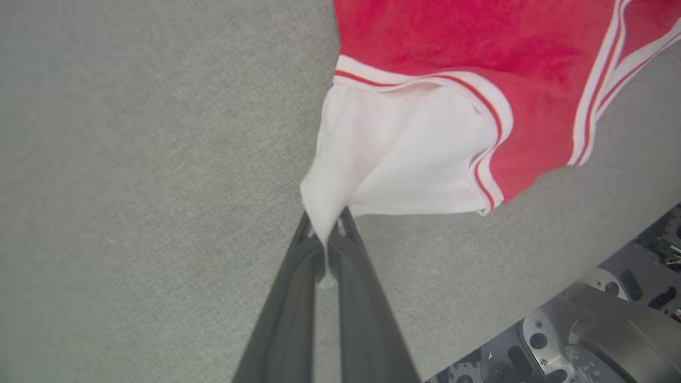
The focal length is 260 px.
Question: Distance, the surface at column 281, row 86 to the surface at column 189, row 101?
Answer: 2.8in.

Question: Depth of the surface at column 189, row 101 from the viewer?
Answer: 7.6in.

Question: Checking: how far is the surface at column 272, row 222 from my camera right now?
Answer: 7.5in.

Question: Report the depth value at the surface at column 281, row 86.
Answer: 7.5in.

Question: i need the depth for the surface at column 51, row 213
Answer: 7.9in.

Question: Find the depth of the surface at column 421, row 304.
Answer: 7.8in.

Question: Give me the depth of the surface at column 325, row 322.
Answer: 7.5in.

